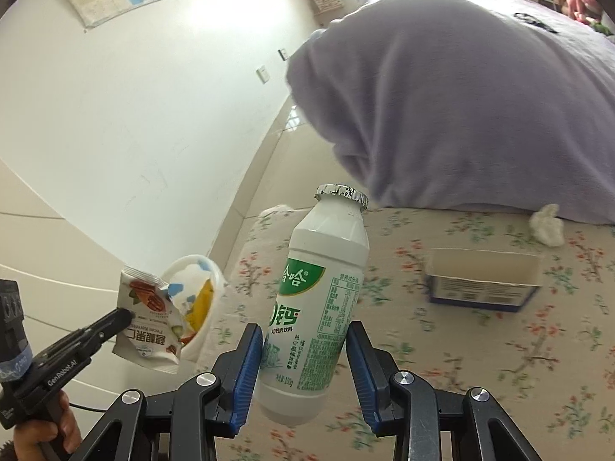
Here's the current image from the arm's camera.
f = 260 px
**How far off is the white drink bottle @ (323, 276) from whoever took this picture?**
9.9 centimeters, roughly.

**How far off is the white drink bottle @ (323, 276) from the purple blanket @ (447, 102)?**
~20.5 centimeters

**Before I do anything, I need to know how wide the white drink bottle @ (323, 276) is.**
That'd be about 3.2 centimeters.

